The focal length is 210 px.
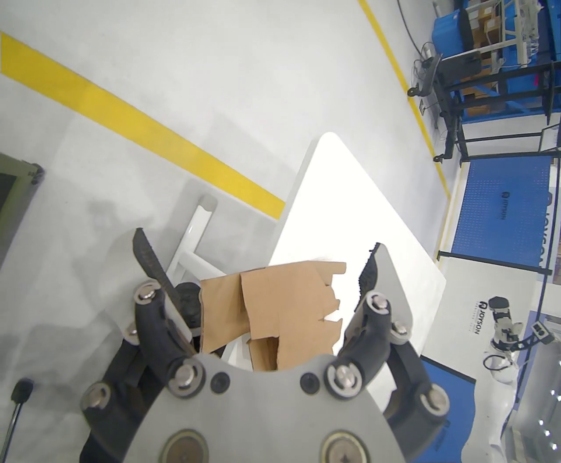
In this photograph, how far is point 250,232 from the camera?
953 mm

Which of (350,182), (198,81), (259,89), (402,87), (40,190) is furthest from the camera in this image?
(402,87)

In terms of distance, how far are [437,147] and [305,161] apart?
2938 mm

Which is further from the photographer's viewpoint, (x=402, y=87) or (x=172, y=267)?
(x=402, y=87)

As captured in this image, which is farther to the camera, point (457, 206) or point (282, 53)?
point (457, 206)

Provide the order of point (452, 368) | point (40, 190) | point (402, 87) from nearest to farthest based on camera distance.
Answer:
1. point (40, 190)
2. point (402, 87)
3. point (452, 368)

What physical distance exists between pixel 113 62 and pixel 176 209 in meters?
0.466

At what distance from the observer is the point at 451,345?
2.458m

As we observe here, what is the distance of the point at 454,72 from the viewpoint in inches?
63.34

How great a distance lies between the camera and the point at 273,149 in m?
0.964

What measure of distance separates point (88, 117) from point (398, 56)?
2.127 m

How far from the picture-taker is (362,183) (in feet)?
1.145

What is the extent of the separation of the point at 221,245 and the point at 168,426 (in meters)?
0.844

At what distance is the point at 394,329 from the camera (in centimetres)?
8.2

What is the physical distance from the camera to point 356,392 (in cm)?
5.3

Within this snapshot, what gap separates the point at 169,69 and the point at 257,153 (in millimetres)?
420

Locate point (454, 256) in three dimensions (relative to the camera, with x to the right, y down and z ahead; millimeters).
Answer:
(2563, 297, 2768)

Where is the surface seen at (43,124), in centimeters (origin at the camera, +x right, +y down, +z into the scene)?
(-59.7, -29.3, 50.2)

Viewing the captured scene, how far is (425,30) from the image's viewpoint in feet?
5.989

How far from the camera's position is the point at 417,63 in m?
1.779

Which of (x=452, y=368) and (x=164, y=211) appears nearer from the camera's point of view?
(x=164, y=211)

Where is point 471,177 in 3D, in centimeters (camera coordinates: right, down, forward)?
(304.0, -86.3, 295.3)

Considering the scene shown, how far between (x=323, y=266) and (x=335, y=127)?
117.7 cm
